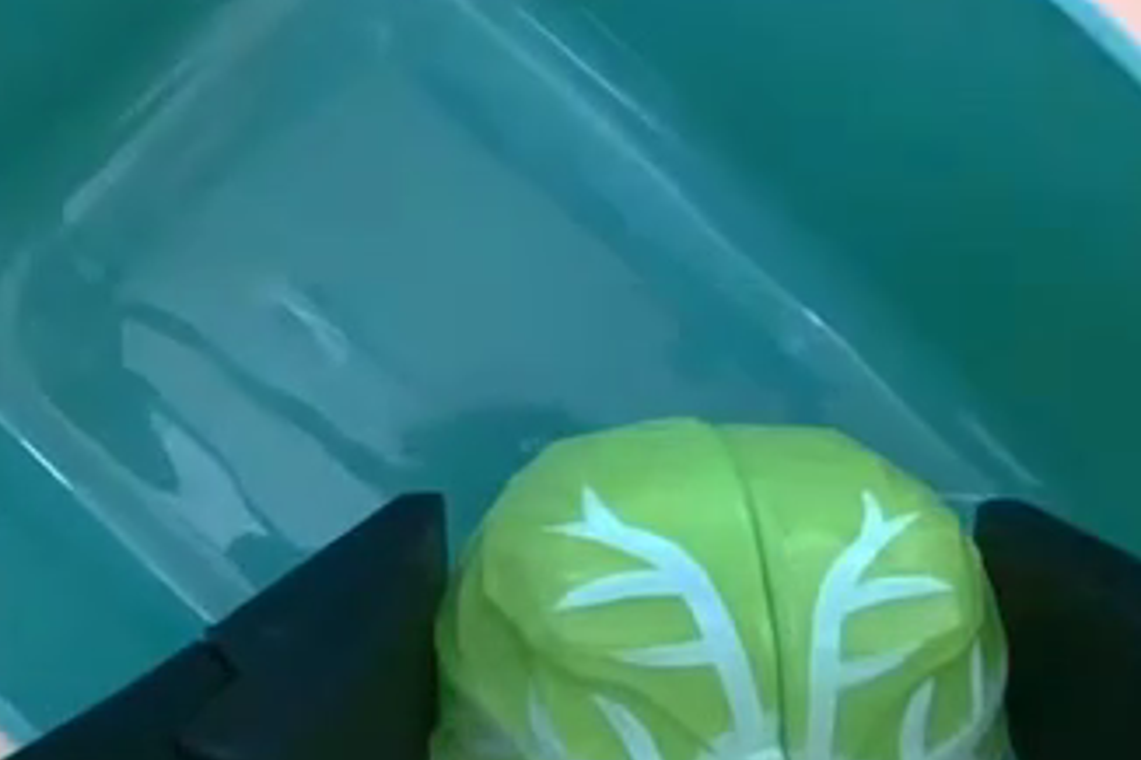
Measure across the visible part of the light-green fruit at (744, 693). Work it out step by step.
True size ≈ 4.6 cm
Edge pixels: (446, 693), (999, 693)
Apparent size = 999 - 446 = 553 px
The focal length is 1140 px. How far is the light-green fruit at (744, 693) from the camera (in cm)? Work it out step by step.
Depth = focal length * true size / apparent size = 1140 * 4.6 / 553 = 9.5 cm
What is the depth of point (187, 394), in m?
0.133
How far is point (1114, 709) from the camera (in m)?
0.081
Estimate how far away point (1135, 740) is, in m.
0.079
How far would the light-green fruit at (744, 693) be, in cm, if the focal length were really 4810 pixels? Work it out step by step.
Depth = focal length * true size / apparent size = 4810 * 4.6 / 553 = 40.0 cm
